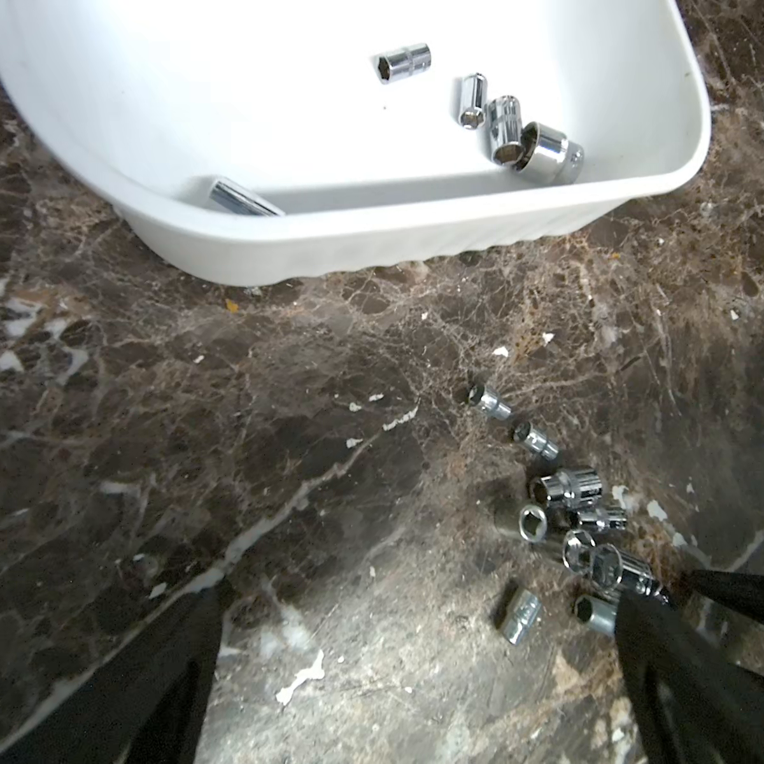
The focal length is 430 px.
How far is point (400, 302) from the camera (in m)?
0.19
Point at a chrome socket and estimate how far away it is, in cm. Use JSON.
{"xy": [403, 62], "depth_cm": 19.8}
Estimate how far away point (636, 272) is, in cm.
24.9
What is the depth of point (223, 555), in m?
0.14
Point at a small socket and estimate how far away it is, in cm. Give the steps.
Pixel: (526, 433)
Endpoints: (515, 427), (558, 455)
Size in pixels = sqrt((558 - 515)**2 + (455 - 427)**2) = 51 px
Real size ~ 2.4 cm
Distance = focal length * real size / size in pixels = 430 * 2.4 / 51 = 20.2 cm
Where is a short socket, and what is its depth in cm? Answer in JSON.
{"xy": [505, 120], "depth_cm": 20.2}
